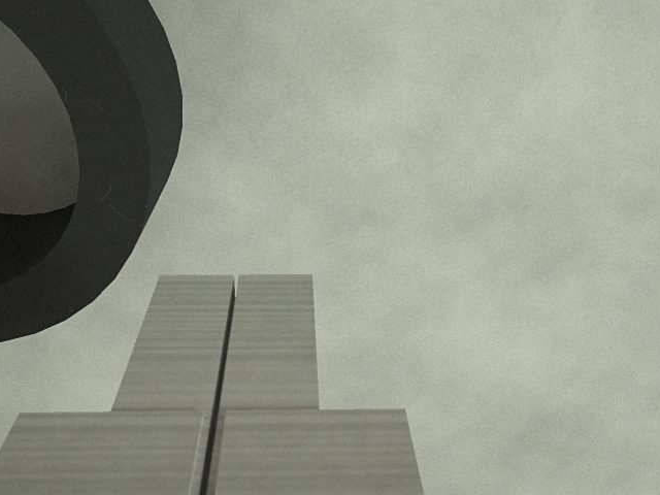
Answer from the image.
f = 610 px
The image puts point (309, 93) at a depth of 18.1 cm.
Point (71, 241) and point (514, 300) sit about 14.9 cm from each other.
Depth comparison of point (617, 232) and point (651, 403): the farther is point (651, 403).
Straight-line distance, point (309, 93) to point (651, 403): 18.4 cm.
